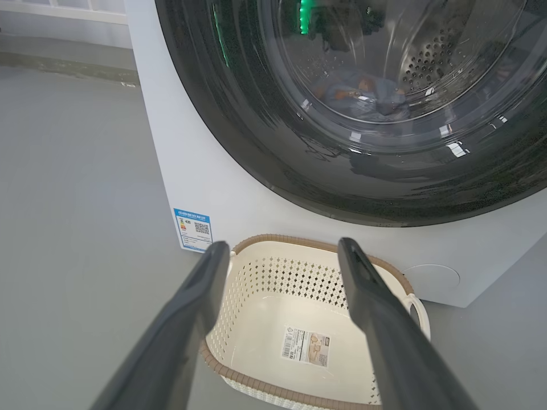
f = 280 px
Query: Determine whether the surface at x=59, y=194 is located at a distance greater than 40 centimeters from the camera. (yes/no)
Result: yes
Query: Please tell me the depth of the surface at x=134, y=121 as seen from the camera. Give it in centimetres. Leave out the unit.
Result: 92.8
Query: distance camera the surface at x=251, y=245
Give it in centimetres. Leave out the unit.
Result: 48.1
Query: Where along the depth axis is the surface at x=240, y=52, counting from the camera? Give it in centimetres. Leave out the unit.
Result: 30.0
Query: Find the distance between the surface at x=477, y=52 and the camera. Give it in centimetres. Leave out the unit.
Result: 25.7
